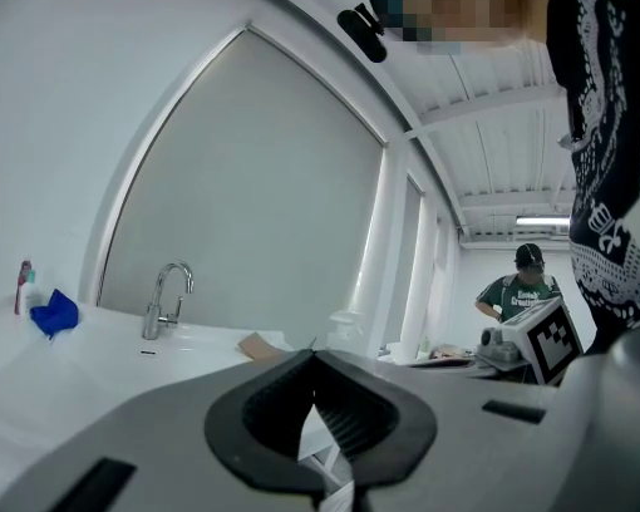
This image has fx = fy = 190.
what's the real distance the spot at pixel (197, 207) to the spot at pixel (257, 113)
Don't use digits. Twenty-five inches
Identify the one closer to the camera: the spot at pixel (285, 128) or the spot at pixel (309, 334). The spot at pixel (285, 128)
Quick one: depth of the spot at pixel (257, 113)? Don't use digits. Thirty-five inches
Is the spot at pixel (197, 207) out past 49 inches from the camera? No
